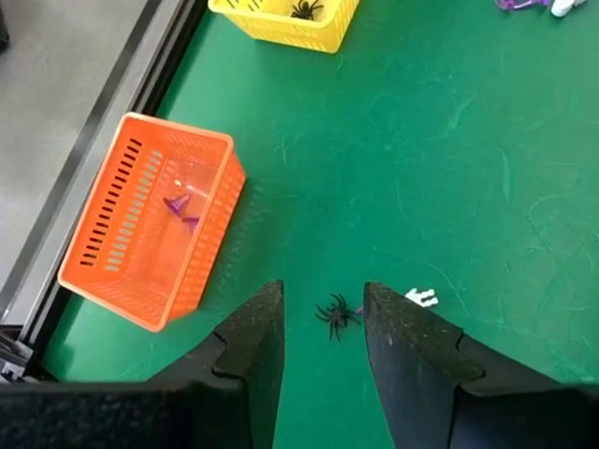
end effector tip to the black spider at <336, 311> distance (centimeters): 19.8
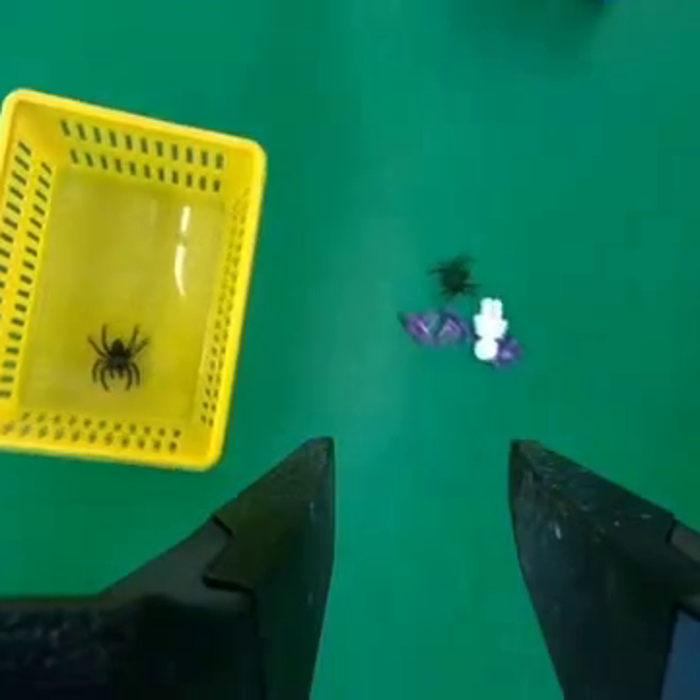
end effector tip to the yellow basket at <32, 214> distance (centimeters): 26.9
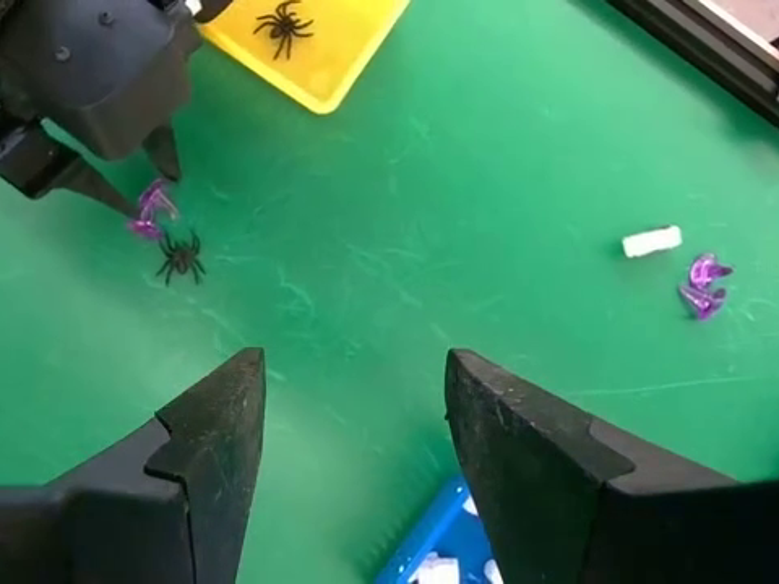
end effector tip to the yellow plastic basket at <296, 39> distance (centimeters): 26.4
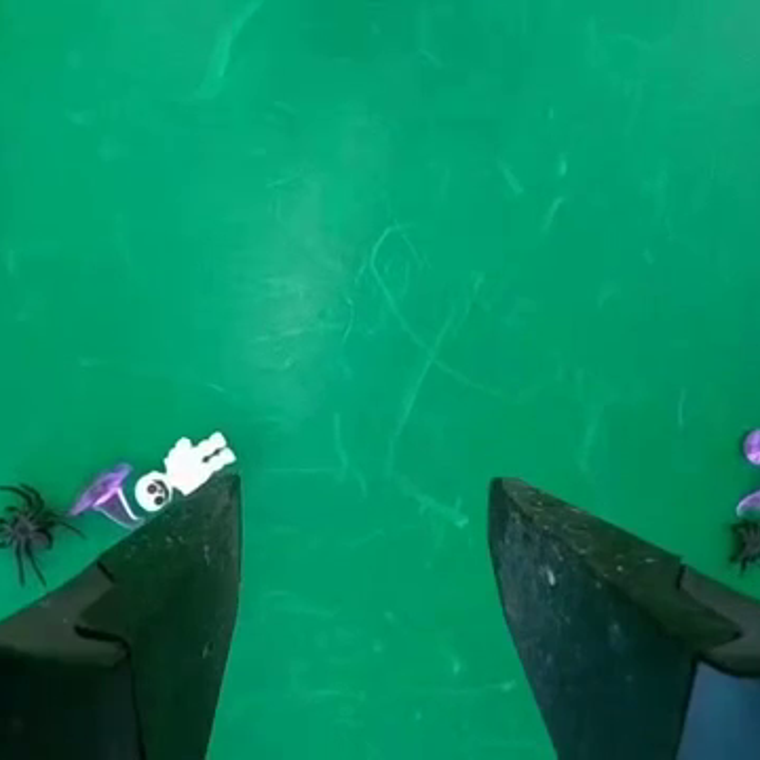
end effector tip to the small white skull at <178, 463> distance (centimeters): 13.2
